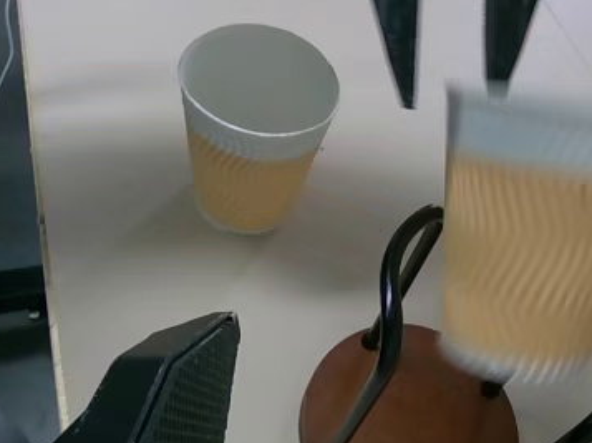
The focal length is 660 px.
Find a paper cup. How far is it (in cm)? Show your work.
Position in the image: (259, 90)
Opposite edges: (258, 25), (258, 233)
Span in pixels = 233 - 25 = 208 px
Actual span ≈ 10.3 cm
Distance from the camera = focal length · actual span / span in pixels = 660 · 10.3 / 208 = 32.7 cm
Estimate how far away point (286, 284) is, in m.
0.342
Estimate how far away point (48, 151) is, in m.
0.347
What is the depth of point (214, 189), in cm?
31.8
